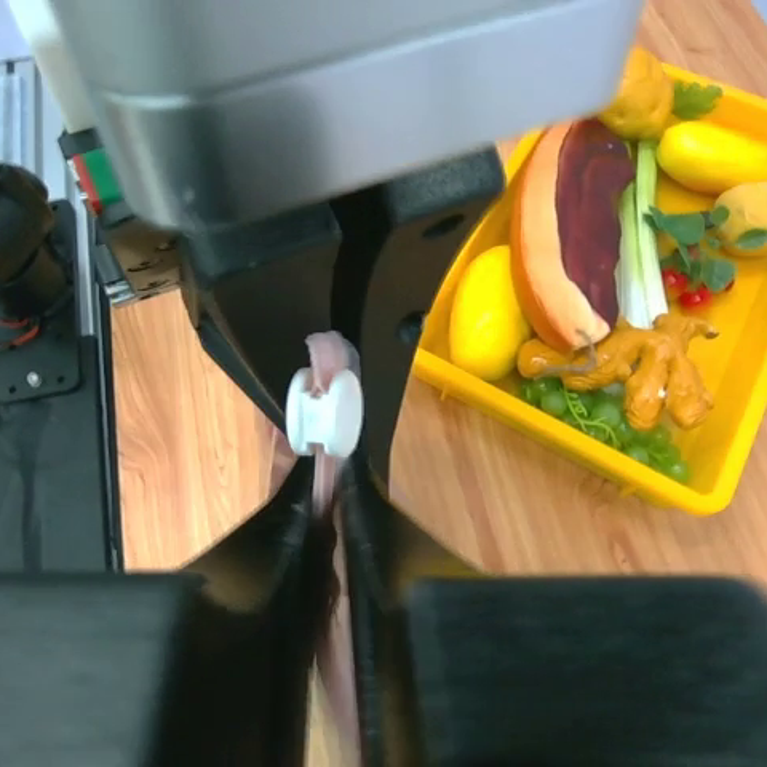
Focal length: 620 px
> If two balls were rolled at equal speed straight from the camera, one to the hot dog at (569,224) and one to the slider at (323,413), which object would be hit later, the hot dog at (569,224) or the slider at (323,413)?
The hot dog
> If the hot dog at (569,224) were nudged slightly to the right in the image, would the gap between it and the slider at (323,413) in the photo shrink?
No
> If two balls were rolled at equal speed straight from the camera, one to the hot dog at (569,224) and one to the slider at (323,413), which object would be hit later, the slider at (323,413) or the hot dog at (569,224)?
The hot dog
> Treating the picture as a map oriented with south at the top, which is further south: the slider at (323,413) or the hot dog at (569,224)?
The hot dog
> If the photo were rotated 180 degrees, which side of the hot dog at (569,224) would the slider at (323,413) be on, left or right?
Right
